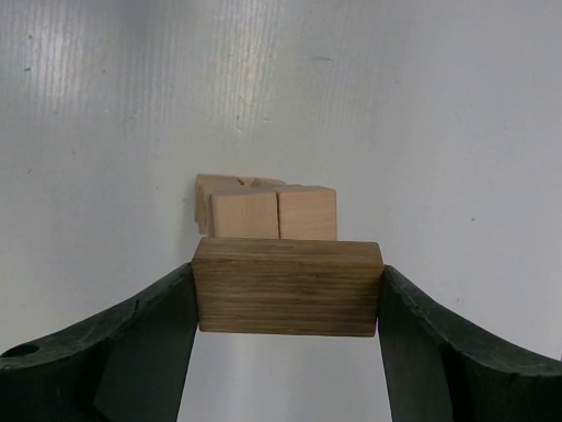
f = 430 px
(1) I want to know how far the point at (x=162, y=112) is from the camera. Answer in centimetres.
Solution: Approximately 33.7 cm
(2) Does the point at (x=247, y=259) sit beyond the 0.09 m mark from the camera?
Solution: Yes
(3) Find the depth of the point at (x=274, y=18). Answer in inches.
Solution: Approximately 13.5 in
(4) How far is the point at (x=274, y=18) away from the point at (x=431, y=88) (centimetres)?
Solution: Approximately 15.0 cm
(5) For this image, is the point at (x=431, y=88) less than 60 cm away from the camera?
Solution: Yes
